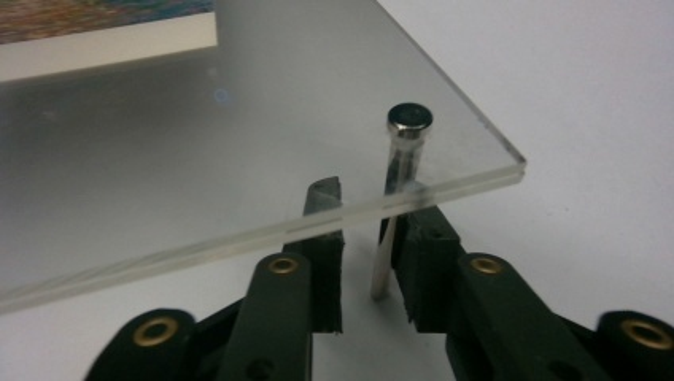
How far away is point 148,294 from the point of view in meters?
0.106

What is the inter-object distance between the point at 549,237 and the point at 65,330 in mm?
161

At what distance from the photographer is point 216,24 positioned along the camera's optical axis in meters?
0.180

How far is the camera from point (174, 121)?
0.130 metres

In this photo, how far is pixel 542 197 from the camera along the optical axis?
0.129 meters

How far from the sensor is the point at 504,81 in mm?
161

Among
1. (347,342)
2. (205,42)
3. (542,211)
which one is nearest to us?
(347,342)

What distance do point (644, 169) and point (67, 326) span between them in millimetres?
213

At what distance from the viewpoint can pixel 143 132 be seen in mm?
126

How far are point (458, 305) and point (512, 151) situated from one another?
0.265 ft

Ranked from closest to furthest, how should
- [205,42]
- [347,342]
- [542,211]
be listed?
[347,342]
[542,211]
[205,42]

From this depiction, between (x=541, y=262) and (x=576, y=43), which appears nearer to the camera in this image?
(x=541, y=262)

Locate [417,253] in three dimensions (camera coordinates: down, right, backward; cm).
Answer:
(1.3, 1.6, -7.0)

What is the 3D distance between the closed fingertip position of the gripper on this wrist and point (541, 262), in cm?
6.3

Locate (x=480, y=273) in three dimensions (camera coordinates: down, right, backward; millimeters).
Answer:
(16, 27, -65)

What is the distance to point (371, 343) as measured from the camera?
0.339ft

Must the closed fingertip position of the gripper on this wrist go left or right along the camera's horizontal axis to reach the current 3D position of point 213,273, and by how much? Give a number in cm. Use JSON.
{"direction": "left", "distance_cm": 5.0}

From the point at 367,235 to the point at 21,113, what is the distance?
15.1 centimetres

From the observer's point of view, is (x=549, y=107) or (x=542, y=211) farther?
(x=549, y=107)

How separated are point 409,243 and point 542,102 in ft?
0.399

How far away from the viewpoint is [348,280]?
0.114 meters

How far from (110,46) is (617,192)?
23.7 cm

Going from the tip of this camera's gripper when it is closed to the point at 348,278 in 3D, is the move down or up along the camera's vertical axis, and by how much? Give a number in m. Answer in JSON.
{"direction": "down", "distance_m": 0.023}

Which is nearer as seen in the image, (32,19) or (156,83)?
(156,83)

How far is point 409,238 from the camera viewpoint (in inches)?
2.95

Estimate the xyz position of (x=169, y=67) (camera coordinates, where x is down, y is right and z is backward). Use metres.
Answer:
(-0.058, -0.079, -0.163)

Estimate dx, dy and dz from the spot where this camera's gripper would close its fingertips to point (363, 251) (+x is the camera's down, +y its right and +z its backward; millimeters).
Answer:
(15, 0, -6)
